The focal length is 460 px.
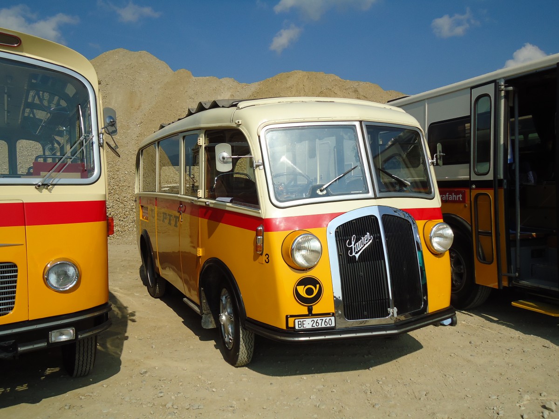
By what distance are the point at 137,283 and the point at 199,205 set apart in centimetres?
418

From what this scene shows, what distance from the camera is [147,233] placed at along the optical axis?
773 cm

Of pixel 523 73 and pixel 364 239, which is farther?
pixel 523 73

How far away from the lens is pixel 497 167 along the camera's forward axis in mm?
5902

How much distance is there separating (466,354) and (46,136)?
4723 mm

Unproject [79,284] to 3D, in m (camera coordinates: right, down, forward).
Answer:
(-1.68, 0.63, 3.90)

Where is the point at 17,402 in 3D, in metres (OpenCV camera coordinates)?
(-2.27, 1.67, 4.02)

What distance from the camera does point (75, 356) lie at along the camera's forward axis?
14.2 feet

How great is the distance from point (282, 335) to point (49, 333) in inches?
74.5

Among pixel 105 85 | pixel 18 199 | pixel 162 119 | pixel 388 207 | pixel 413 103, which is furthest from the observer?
pixel 105 85

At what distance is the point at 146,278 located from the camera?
8.09 meters

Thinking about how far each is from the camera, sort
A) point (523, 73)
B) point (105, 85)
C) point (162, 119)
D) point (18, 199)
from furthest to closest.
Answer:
1. point (105, 85)
2. point (162, 119)
3. point (523, 73)
4. point (18, 199)

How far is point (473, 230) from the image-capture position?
20.5ft

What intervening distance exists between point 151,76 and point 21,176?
47.3 m

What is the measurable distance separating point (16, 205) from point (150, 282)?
4.29 m

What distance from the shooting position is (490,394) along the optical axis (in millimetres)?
4047

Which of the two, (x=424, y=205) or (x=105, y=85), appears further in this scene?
(x=105, y=85)

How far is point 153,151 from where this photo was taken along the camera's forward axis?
7.41m

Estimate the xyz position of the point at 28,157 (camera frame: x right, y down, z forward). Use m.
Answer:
(-2.18, -0.45, 4.03)

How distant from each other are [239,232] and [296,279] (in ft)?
2.70

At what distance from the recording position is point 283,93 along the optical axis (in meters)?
39.2

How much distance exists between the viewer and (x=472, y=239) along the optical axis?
6.29m

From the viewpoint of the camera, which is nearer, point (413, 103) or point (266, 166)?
point (266, 166)
